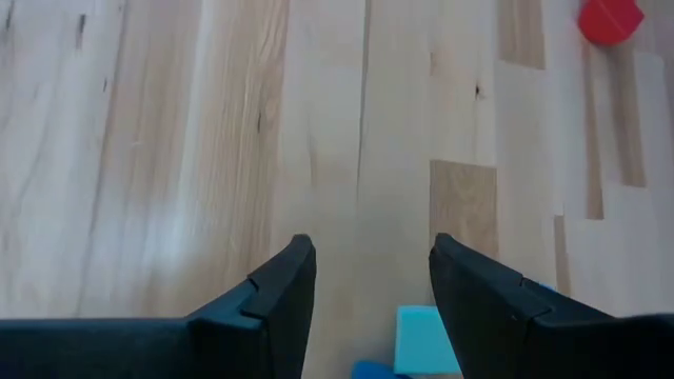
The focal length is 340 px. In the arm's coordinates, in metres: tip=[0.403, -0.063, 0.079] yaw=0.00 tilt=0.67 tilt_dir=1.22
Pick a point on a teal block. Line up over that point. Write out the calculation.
Teal block: pixel (424, 352)
Spot straight below the gripper: (326, 265)
Error right in the image ≈ 0.046 m
Error up in the image ≈ -0.040 m
Image right, in the arm's axes = (cos(yaw), sin(yaw)) = (cos(0.00), sin(0.00)) = (1.000, 0.000)
Image up, in the arm's axes = (-sin(yaw), cos(yaw)) = (0.000, 1.000)
Move = error right × image right + error up × image up = 0.046 × (1.000, 0.000) + (-0.040) × (0.000, 1.000) = (0.046, -0.040) m
Target = tip + move = (0.403, -0.063) + (0.046, -0.040) = (0.449, -0.103) m
Length of the move = √(0.046² + (-0.040)²) = 0.061 m
Lined up already (within 0.02 m)? 0.061 ≥ 0.02, so no
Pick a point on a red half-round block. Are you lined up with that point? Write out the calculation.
Red half-round block: pixel (612, 17)
Spot straight below the gripper: (326, 265)
Error right in the image ≈ 0.194 m
Error up in the image ≈ 0.168 m
Image right, in the arm's axes = (cos(yaw), sin(yaw)) = (cos(0.00), sin(0.00)) = (1.000, 0.000)
Image up, in the arm's axes = (-sin(yaw), cos(yaw)) = (0.000, 1.000)
Move = error right × image right + error up × image up = 0.194 × (1.000, 0.000) + 0.168 × (0.000, 1.000) = (0.194, 0.168) m
Target = tip + move = (0.403, -0.063) + (0.194, 0.168) = (0.597, 0.105) m
Length of the move = √(0.194² + 0.168²) = 0.257 m
Lined up (within 0.02 m)? 0.257 ≥ 0.02, so no
